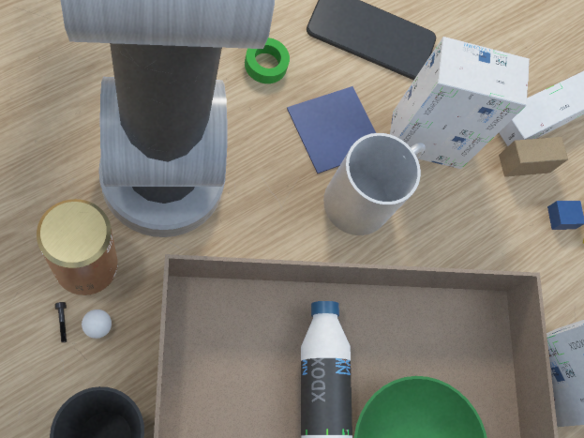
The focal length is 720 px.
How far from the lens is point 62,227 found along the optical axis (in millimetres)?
651

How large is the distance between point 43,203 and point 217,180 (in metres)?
0.222

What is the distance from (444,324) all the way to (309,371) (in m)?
0.181

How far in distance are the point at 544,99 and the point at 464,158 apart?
138 millimetres

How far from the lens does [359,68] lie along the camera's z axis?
2.965 feet

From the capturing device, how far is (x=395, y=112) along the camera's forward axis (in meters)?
0.879

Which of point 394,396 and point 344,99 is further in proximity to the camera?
point 344,99

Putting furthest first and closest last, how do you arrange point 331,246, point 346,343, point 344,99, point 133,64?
point 344,99 > point 331,246 > point 346,343 > point 133,64

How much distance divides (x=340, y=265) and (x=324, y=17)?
351 mm

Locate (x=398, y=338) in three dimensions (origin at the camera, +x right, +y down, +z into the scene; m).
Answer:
(0.119, 0.133, 0.797)

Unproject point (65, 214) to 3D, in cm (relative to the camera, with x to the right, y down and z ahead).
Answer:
(-20.8, -0.4, 65.5)

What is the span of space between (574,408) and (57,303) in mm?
548

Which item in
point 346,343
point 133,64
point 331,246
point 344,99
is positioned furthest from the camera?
point 344,99

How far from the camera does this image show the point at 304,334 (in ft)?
2.559

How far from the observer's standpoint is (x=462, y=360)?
802mm

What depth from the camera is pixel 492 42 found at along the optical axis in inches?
37.53

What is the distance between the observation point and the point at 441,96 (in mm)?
735

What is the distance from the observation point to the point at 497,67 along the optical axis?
733 mm

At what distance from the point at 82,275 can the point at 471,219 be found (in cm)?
45.8

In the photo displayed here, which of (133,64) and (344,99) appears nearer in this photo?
(133,64)

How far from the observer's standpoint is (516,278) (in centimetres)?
78.0

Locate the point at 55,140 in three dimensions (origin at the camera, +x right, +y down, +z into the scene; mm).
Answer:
(-265, -88, 804)
